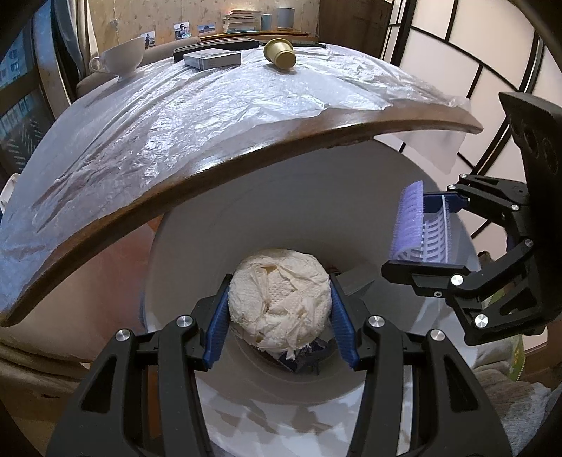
Prompt: I need to know which of the crumpled paper wad at (x=279, y=298) and the flat grey box at (x=213, y=58) is farther from the camera.
Response: flat grey box

Prompt: How broad is the crumpled paper wad at (x=279, y=298), in inches? Leave out the unit.
Response: 1.9

Prompt: Where along the depth axis is the gold capsule at (x=280, y=52), counting from the camera, in inches? Leave out the unit.
Response: 6.9

Prompt: Calculate the distance from the white bin at (x=196, y=252) to the flat grey box at (x=213, y=58). Use inches. Leave out the unit.
Response: 8.7

Prompt: For this image, determine the depth of the white bin at (x=196, y=252). Use inches. Leave out the unit.
Response: 5.1

